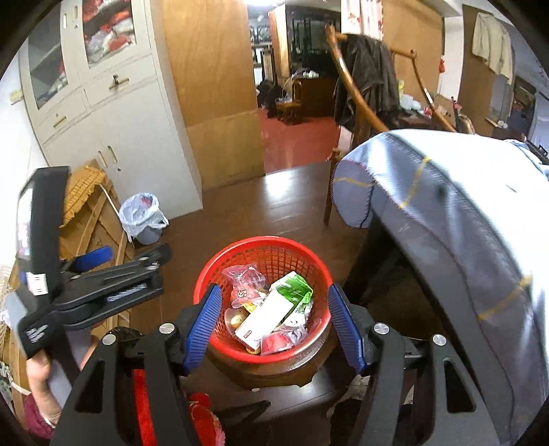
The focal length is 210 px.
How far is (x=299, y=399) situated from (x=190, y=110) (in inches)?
65.23

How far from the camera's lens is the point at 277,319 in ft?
1.038

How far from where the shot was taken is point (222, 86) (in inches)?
43.38

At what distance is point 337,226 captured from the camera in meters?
1.159

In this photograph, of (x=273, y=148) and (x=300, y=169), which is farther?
(x=273, y=148)

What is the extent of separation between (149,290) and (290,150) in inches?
86.19

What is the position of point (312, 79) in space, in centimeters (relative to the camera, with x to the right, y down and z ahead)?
(53.5, -230.5, 249.7)

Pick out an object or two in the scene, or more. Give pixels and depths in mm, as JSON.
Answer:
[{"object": "pale cabinet", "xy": [113, 113], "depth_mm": 658}, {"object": "blue-grey cloth", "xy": [446, 213], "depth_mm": 151}]

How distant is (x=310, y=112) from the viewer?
288.7 cm

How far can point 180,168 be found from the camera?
1.060 m

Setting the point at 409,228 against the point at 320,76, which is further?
the point at 320,76

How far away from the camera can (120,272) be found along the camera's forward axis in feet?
0.369

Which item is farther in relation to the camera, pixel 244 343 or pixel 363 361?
pixel 244 343

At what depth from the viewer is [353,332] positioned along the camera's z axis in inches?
2.99

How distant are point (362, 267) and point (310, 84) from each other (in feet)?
10.433

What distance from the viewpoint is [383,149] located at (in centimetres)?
21.0

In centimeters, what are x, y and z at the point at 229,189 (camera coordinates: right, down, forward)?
(-33.3, -31.3, 146.0)

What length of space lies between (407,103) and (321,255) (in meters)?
1.773
